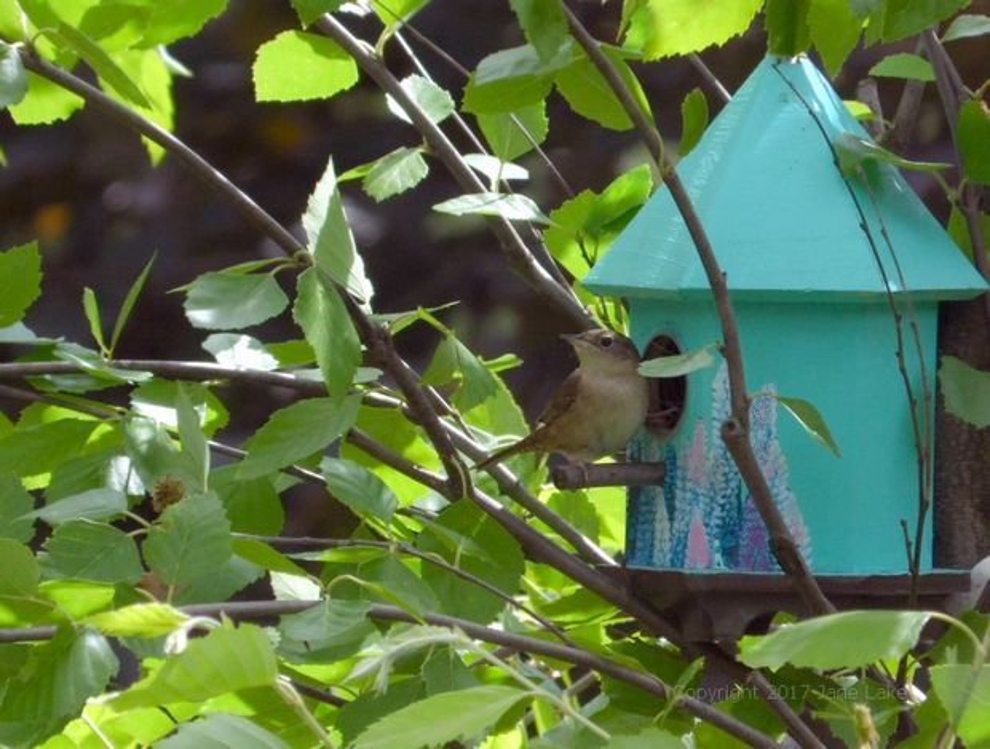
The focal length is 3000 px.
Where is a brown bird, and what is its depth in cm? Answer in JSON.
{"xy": [590, 403], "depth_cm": 201.3}
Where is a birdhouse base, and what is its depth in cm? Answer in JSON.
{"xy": [768, 596], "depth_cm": 179.2}
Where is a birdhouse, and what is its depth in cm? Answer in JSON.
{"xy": [791, 336], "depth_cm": 184.6}
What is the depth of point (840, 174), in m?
1.84
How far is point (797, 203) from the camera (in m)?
1.83
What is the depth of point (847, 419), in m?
1.85
